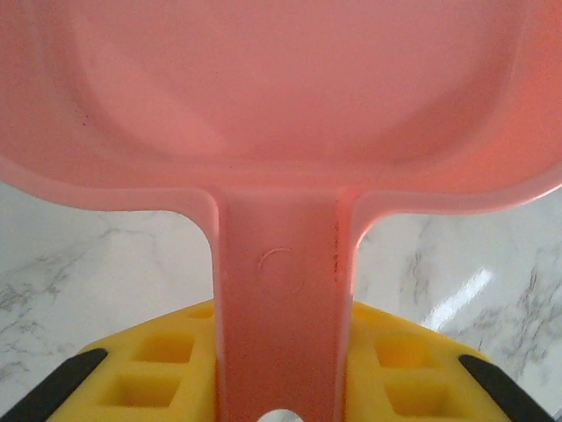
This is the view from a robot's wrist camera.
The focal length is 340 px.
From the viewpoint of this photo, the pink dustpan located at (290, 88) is eighty-seven millimetres away.
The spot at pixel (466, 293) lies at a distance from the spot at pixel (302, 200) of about two hundred eighty-two millimetres.
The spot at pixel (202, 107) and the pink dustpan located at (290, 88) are twenty-three millimetres apart.
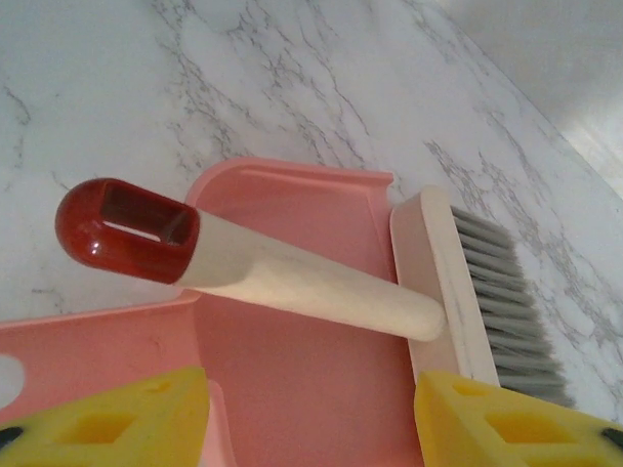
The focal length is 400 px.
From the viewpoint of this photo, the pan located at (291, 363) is one hundred sixty-seven millimetres away.
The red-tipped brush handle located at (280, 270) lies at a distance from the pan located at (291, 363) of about sixty millimetres.
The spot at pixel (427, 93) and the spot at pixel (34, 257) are two hundred seventy millimetres apart.
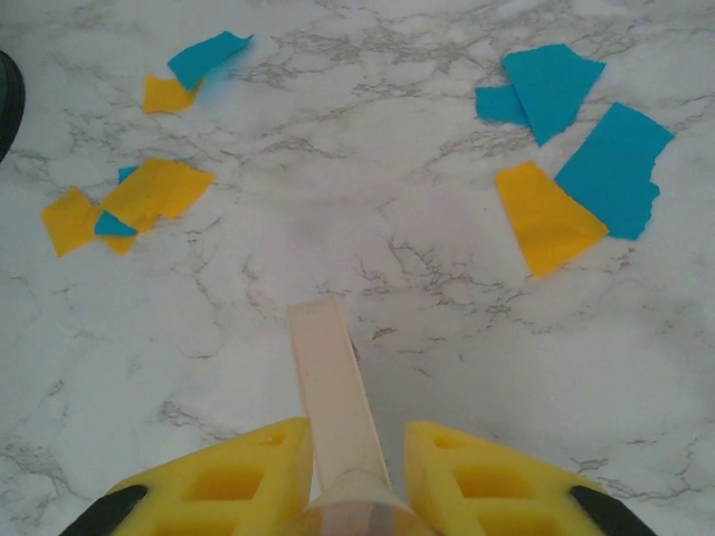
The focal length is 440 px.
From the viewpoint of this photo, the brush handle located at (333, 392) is one hundred fifty-eight millimetres away.
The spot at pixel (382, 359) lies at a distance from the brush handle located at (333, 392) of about one hundred eleven millimetres.
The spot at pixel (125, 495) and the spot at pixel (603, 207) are two hundred ninety-two millimetres apart.
